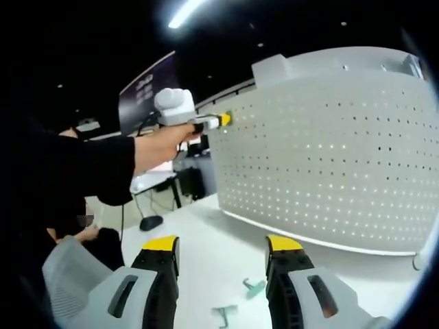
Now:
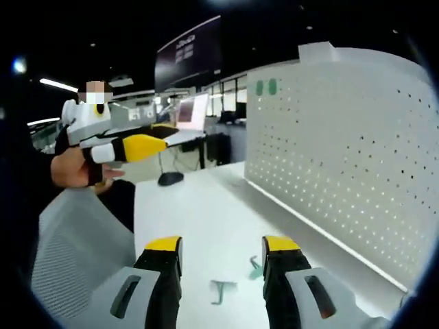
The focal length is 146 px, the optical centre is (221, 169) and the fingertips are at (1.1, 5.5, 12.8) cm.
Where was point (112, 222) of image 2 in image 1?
[104, 271]
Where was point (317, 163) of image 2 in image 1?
[284, 180]
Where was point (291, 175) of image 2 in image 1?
[263, 197]
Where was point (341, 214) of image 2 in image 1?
[319, 219]
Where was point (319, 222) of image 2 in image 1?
[300, 232]
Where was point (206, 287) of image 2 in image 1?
[209, 315]
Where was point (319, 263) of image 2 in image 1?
[319, 264]
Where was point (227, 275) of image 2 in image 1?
[226, 300]
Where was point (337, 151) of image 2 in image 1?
[301, 163]
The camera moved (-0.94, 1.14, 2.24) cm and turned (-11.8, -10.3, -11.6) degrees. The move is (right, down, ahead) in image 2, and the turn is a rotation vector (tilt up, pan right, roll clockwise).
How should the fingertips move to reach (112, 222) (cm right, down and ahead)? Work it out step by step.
Match in image 1: (104, 271)
Lens distortion: too large to triangulate
Depth by eye ≈ 22.3 cm
Right of the camera ≈ -22.7 cm
Down from the camera ≈ 11.0 cm
From the fingertips = (right, down, depth) - fingertips = (-22.7, 11.0, 22.3) - (1.1, 5.5, 12.8) = (-23.8, 5.5, 9.5) cm
Is that point where the fingertips would close? no
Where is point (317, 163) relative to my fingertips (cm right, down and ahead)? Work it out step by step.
Match in image 1: (284, 180)
Lens distortion: too large to triangulate
Depth by eye ≈ 25.9 cm
Right of the camera ≈ 20.1 cm
Down from the camera ≈ -1.2 cm
From the fingertips = (right, down, depth) - fingertips = (20.1, -1.2, 25.9) - (1.1, 5.5, 12.8) = (19.0, -6.7, 13.1) cm
Is that point where the fingertips would close? no
